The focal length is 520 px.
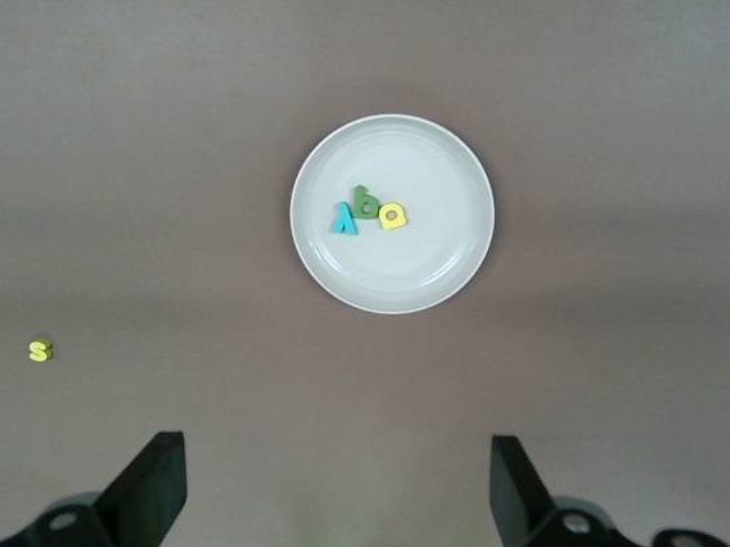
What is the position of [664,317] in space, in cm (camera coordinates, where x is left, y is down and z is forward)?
(-31.7, 4.7, 54.1)

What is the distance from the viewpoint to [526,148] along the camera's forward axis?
49.7 centimetres

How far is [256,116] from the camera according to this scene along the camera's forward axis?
1.660 ft

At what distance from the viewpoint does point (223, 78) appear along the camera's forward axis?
0.50 meters

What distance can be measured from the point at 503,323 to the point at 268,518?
388mm

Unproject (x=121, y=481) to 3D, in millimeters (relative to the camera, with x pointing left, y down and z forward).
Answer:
(57, 49, 123)

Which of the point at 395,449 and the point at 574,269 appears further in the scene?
the point at 395,449

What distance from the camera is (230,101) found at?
50.3 cm

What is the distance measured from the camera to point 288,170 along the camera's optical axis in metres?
0.52

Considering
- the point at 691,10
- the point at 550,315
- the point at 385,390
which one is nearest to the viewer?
the point at 691,10

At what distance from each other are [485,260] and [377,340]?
0.483ft

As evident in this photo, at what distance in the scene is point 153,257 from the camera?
1.841ft

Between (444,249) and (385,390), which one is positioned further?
(385,390)

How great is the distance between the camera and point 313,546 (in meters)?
0.68

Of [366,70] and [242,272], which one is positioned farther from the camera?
[242,272]

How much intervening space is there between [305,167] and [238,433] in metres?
0.33

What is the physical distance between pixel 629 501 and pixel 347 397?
1.188 feet

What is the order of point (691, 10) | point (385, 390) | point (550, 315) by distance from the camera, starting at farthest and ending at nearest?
point (385, 390), point (550, 315), point (691, 10)

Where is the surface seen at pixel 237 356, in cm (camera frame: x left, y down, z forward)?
(14.4, 9.4, 59.3)

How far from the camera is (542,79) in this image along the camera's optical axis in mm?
476

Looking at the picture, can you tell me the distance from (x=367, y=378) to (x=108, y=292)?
0.993 ft

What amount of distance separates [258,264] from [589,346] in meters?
0.37

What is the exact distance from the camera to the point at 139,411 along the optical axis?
0.63m
